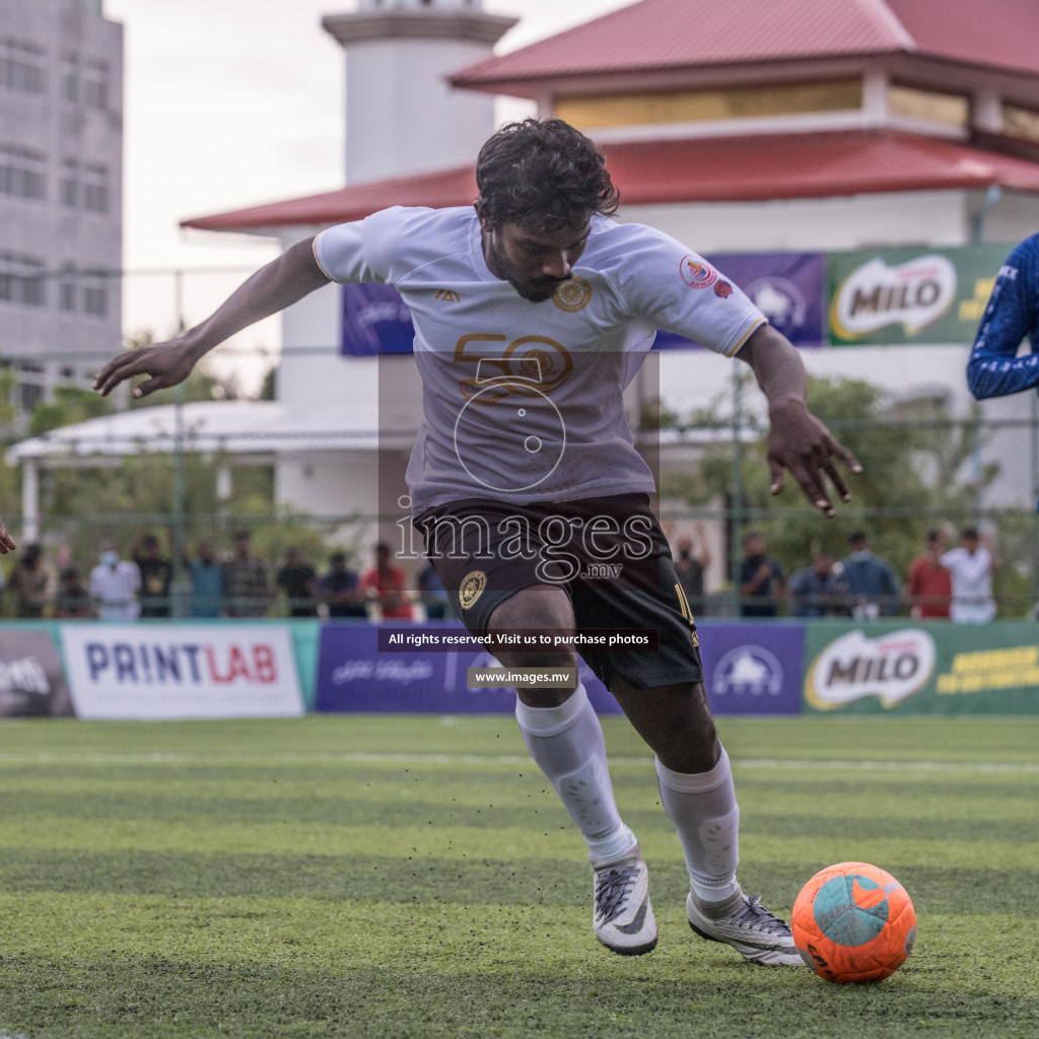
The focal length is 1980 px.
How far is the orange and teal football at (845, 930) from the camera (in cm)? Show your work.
Opposite edges: (790, 923), (916, 922)
True span ≈ 28.6 cm
Apparent span = √((916 - 790)² + (923 - 922)²) = 126 px
Distance = focal length · true span / apparent span = 1980 · 28.6 / 126 = 449.4 cm
